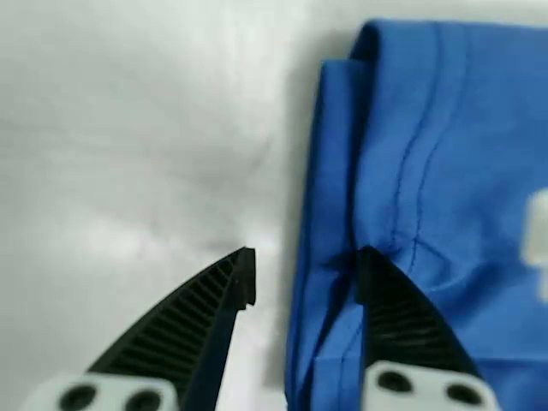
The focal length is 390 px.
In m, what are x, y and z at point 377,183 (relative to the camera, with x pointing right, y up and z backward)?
(0.029, 0.006, -0.110)

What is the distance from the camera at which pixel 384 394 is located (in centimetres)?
7.2

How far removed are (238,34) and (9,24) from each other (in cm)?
5.7

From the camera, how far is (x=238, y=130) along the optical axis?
108mm

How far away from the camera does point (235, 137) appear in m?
0.109

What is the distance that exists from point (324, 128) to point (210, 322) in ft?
0.193

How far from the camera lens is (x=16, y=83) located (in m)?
0.102

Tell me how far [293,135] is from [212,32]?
0.111 feet

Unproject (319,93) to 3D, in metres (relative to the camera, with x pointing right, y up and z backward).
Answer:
(0.012, 0.030, -0.103)

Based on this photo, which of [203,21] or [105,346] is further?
[105,346]

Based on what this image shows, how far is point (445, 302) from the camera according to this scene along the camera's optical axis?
0.127m

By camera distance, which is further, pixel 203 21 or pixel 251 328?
pixel 251 328

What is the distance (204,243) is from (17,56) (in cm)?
7.1

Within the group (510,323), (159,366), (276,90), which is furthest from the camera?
(510,323)

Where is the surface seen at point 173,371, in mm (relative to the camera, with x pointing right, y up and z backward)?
(-21, -35, -82)

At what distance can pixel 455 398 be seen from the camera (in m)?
0.071

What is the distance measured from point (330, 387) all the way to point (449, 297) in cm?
5.3

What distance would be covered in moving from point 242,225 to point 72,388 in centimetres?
6.3

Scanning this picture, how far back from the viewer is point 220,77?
10.2 cm

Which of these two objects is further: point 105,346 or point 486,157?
point 105,346

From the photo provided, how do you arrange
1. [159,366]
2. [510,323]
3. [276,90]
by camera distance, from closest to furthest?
[159,366]
[276,90]
[510,323]

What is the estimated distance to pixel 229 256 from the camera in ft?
0.391

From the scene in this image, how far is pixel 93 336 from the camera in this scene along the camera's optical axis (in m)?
0.143
